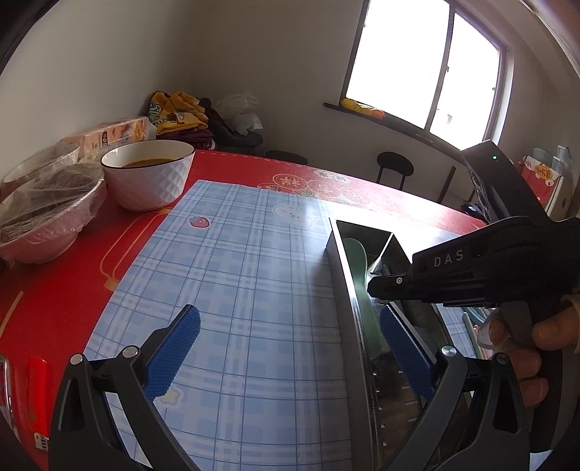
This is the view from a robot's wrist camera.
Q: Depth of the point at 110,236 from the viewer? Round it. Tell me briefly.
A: 21 cm from the camera.
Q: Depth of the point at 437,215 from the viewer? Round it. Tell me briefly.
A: 52 cm from the camera.
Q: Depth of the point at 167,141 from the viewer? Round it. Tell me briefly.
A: 31 cm from the camera.
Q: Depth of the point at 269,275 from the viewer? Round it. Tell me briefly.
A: 22 cm from the camera.
